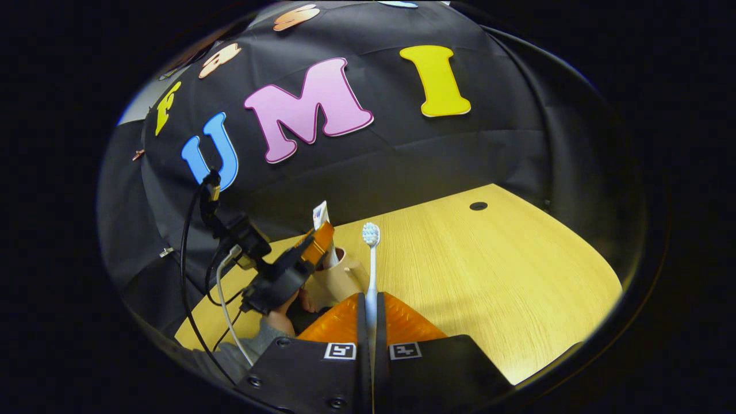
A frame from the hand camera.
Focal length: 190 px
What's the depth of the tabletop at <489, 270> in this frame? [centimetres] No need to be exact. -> approx. 24 cm
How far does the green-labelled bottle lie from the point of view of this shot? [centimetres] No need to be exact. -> not in view
